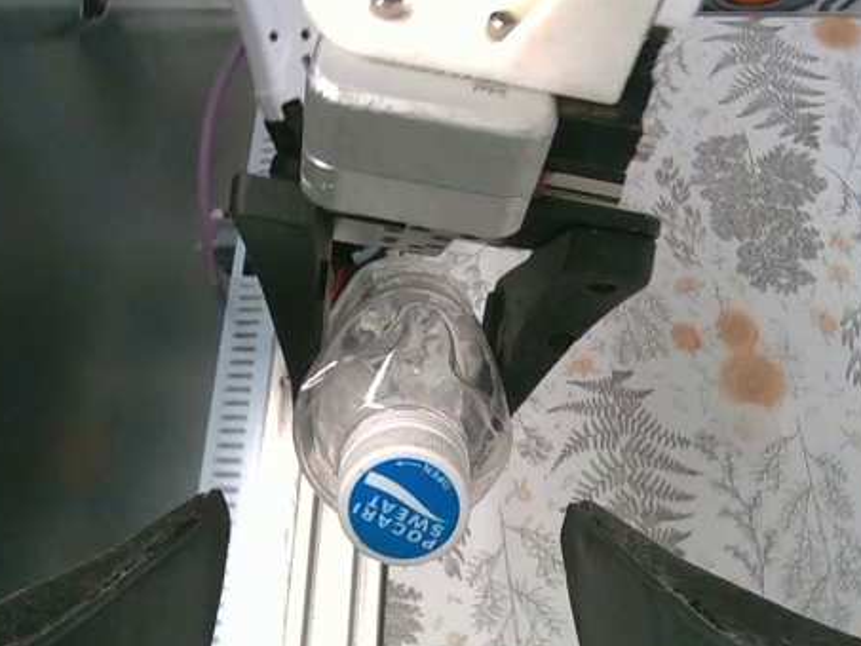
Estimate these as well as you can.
* **the white cap aperture needed:** 0.027 m
